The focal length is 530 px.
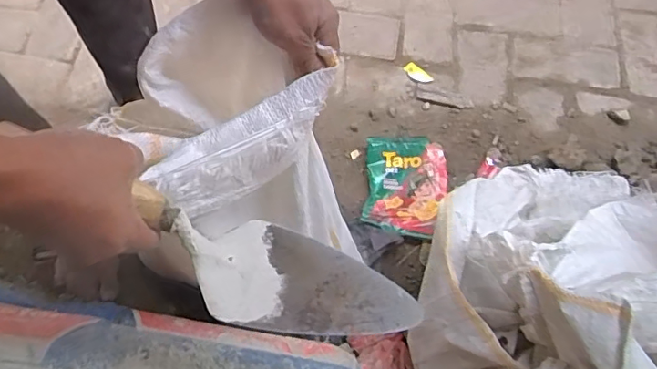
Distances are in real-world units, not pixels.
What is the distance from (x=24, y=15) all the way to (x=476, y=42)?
0.90 meters

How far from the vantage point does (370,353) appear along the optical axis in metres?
0.77

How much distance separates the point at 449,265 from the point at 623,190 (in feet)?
1.16

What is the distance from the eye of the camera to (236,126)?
0.46m

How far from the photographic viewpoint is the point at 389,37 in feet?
3.36

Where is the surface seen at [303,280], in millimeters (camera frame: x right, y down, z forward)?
(-18, 67, 382)

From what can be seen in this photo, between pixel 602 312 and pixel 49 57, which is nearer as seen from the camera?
pixel 602 312

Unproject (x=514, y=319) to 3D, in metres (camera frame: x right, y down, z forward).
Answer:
(0.232, 0.168, 0.706)

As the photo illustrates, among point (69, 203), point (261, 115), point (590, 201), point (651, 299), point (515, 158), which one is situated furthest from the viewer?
point (515, 158)

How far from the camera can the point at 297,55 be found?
451 mm

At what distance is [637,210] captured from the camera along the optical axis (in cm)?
76.0

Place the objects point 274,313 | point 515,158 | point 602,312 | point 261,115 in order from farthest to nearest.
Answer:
point 515,158, point 602,312, point 261,115, point 274,313

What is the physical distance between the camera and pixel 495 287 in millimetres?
719

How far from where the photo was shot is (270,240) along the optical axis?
1.321ft

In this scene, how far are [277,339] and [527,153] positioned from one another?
538mm

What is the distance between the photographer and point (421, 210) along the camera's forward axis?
90.3cm

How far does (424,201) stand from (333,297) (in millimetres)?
555

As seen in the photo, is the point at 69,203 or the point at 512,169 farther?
the point at 512,169

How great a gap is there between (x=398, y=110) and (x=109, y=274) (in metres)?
0.57

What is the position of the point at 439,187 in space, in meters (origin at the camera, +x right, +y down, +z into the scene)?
(0.183, 0.003, 0.905)

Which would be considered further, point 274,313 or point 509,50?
point 509,50

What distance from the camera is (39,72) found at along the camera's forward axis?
0.98 m

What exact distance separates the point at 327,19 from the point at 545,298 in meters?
0.34
